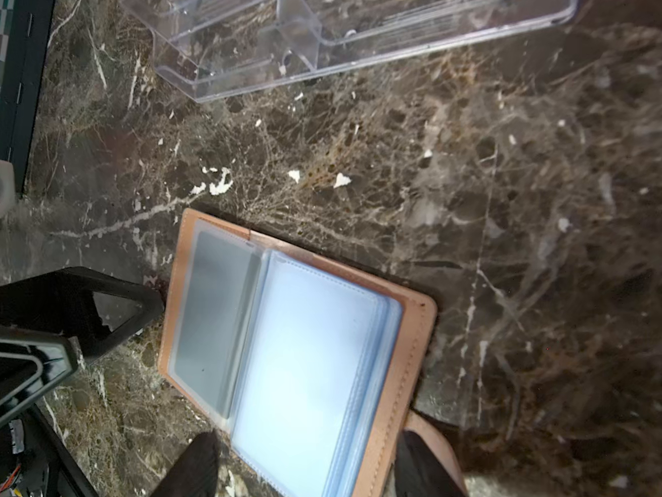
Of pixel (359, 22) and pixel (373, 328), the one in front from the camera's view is pixel (373, 328).
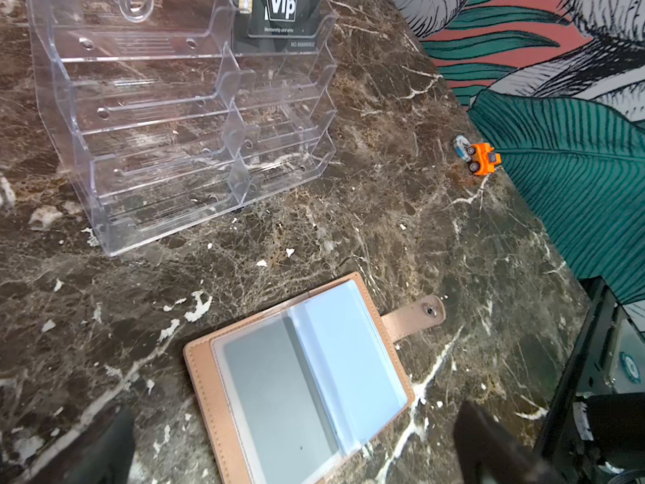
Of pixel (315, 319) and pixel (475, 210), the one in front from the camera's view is pixel (315, 319).
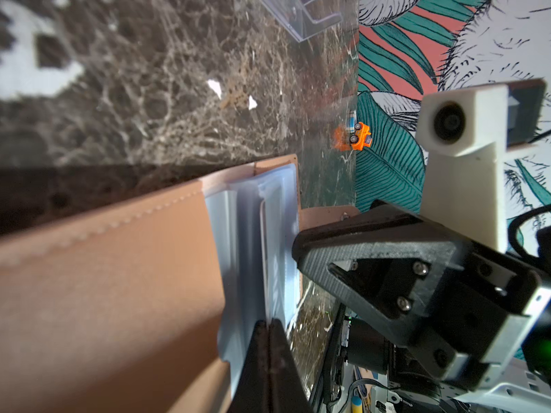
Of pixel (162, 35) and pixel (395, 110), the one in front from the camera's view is pixel (162, 35).
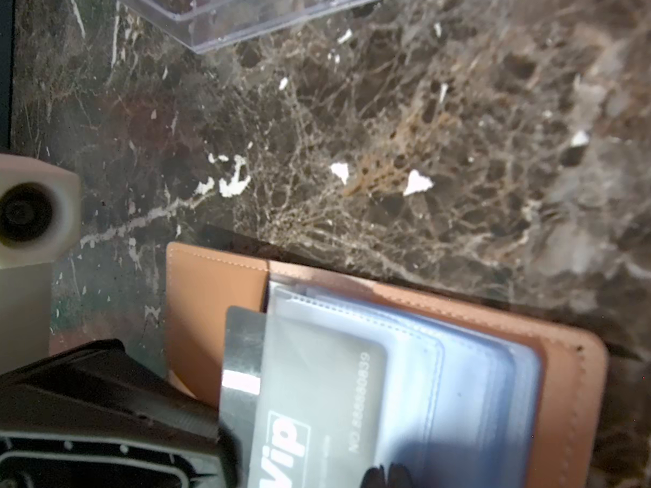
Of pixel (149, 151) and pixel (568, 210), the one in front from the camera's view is pixel (568, 210).
